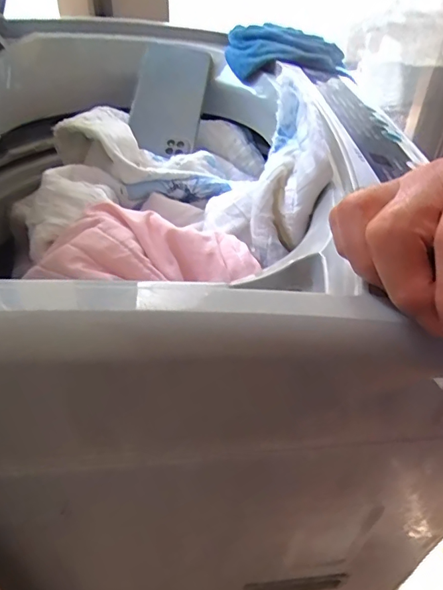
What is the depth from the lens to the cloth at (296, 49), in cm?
53.9
